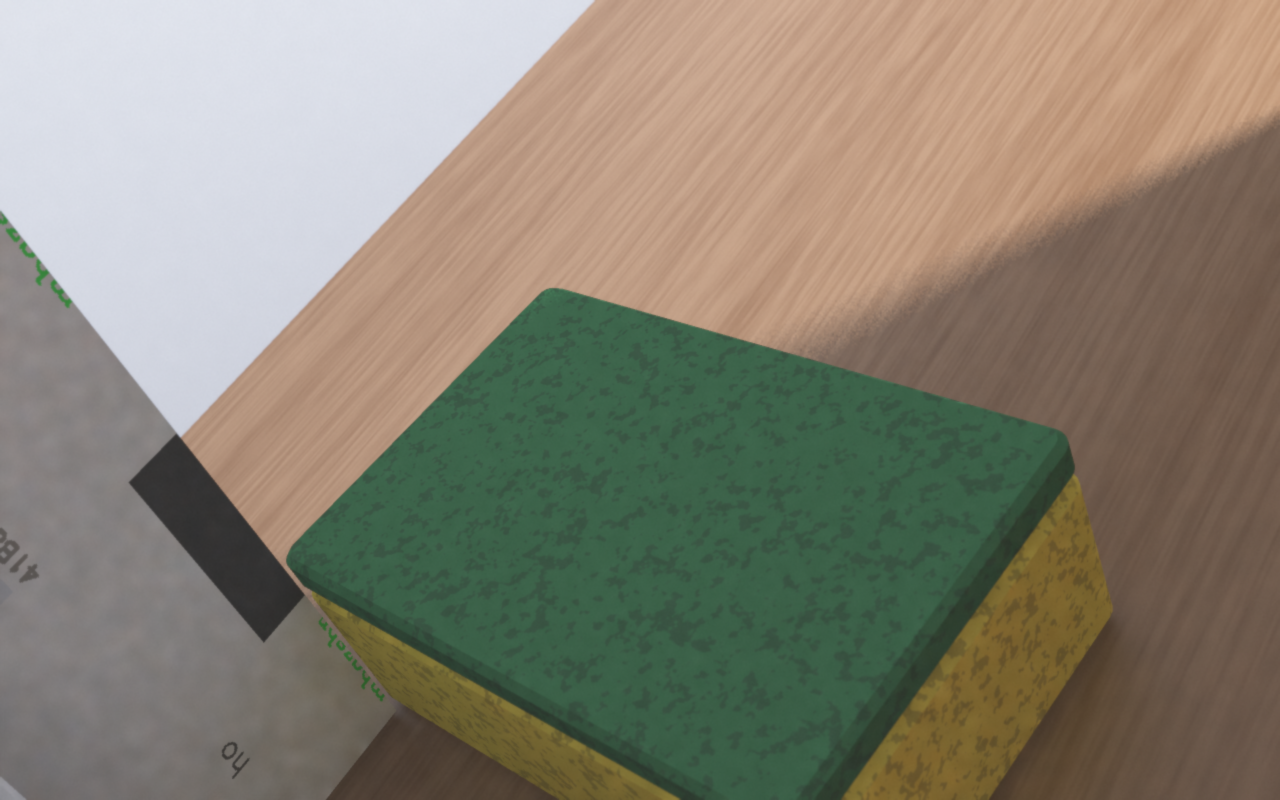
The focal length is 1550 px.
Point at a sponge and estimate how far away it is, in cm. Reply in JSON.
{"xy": [712, 569], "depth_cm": 17.5}
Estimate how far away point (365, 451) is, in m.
0.27
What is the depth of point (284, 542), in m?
0.26
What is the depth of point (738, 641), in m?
0.17
